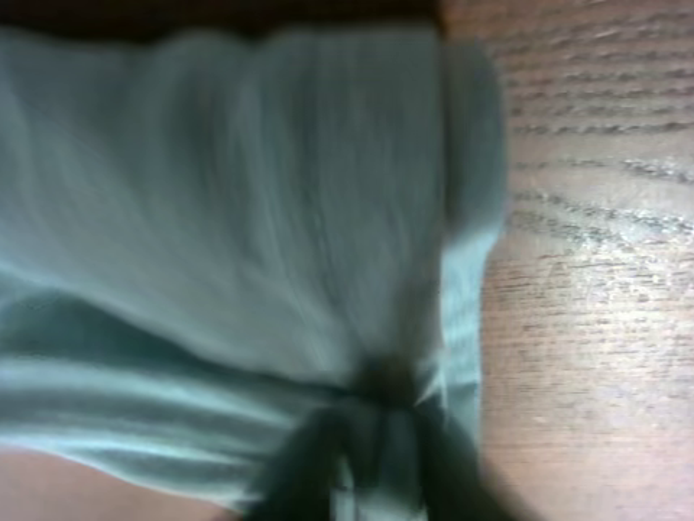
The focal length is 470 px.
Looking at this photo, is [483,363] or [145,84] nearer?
[145,84]

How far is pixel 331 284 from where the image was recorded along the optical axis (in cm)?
9.4

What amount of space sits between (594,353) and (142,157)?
108mm

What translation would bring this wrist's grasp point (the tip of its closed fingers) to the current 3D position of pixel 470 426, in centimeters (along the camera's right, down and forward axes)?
(2.9, 1.2, 3.6)

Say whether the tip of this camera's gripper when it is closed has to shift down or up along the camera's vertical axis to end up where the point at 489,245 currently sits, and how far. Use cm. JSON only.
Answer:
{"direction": "up", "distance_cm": 3.8}

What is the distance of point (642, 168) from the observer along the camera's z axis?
3.16 inches

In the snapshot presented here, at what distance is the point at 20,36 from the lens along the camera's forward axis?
8.5 centimetres

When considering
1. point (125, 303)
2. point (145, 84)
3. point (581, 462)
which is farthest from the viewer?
point (581, 462)

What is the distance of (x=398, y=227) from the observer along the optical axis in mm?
87

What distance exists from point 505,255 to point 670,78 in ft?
0.138

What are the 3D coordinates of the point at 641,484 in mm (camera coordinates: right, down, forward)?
(92, 70, 140)

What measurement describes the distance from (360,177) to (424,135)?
0.013 metres

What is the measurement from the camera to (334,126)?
0.080m

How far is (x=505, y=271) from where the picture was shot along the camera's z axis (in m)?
0.099

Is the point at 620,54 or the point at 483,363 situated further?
the point at 483,363

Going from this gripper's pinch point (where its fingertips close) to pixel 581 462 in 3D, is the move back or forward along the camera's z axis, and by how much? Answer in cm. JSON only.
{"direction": "forward", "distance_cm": 4.2}

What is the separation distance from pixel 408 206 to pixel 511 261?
2.8cm

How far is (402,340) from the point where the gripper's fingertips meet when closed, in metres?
0.019

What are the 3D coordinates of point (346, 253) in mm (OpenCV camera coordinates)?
(0, -1, 91)

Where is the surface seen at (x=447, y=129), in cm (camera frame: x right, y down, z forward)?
(1.7, -2.3, 8.0)

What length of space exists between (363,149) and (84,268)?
6.7cm

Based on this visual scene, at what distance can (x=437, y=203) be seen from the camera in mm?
86

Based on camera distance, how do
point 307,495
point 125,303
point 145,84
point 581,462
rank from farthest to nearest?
point 581,462 → point 125,303 → point 145,84 → point 307,495

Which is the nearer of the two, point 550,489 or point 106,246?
point 106,246

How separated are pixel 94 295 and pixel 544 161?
3.96 inches

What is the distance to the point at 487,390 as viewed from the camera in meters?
0.123

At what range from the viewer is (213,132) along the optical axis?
0.279 ft
